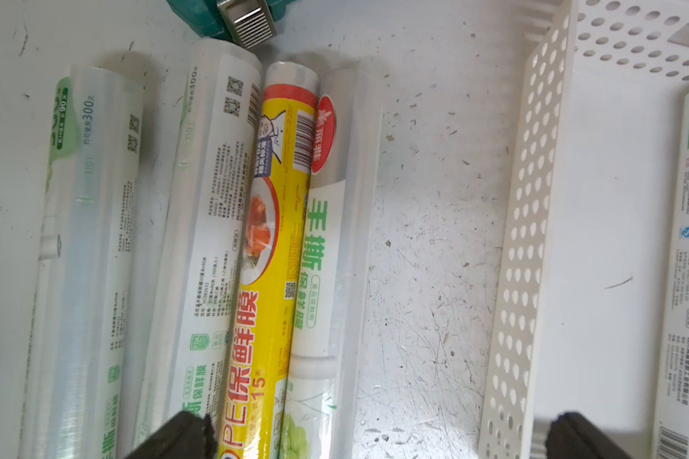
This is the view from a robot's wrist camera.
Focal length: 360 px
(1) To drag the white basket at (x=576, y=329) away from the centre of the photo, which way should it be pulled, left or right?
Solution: right
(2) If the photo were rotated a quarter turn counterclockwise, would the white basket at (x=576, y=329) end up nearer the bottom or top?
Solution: top
